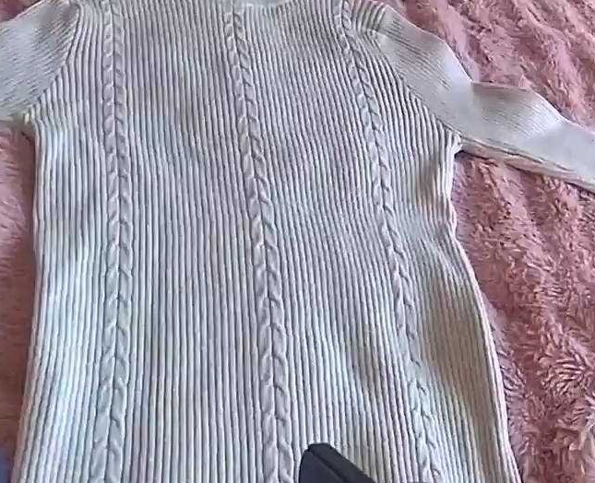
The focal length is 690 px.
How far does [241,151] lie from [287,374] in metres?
0.180

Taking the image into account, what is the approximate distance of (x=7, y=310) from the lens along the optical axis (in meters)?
0.393

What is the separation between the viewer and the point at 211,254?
450mm

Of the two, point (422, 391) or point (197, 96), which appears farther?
point (197, 96)

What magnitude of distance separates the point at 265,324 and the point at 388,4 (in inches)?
16.29

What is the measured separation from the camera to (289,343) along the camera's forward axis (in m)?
0.425

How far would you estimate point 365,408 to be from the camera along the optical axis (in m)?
0.410

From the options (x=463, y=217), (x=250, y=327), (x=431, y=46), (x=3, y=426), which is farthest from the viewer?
(x=431, y=46)

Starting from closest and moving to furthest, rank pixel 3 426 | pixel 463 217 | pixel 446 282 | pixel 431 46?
1. pixel 3 426
2. pixel 446 282
3. pixel 463 217
4. pixel 431 46

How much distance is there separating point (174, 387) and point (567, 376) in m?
0.275

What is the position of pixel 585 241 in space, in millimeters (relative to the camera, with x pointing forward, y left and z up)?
(545, -243, 3)

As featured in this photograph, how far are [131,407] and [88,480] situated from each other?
0.051 m

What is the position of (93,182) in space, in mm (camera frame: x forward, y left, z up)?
(463, 140, 42)

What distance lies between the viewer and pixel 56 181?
17.93 inches

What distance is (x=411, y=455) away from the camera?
39.9cm

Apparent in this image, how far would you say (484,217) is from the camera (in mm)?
537

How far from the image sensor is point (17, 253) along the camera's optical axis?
42.0 centimetres

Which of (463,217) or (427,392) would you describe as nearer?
(427,392)

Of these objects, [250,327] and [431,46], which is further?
[431,46]

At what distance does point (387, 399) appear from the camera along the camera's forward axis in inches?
16.41

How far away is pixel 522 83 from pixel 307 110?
25.4 cm

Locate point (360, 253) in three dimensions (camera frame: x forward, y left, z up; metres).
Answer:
(0.475, -0.043, -0.008)

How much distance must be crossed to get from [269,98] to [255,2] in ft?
0.456
